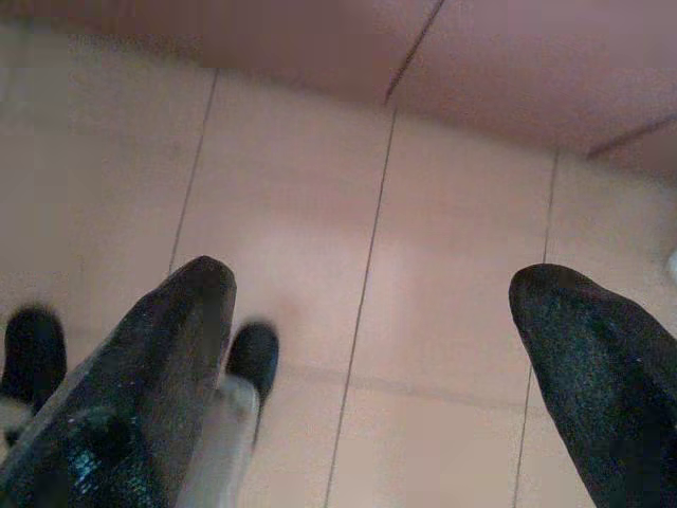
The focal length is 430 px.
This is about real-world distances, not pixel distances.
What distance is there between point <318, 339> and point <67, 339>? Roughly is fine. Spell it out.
Thirty-seven centimetres

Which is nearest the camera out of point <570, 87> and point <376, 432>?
Point <570, 87>

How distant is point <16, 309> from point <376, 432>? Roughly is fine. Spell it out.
Fifty-seven centimetres

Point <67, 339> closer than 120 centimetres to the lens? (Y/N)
Y

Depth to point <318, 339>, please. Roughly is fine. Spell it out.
Sixty-seven centimetres

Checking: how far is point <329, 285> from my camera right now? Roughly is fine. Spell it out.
Sixty-eight centimetres

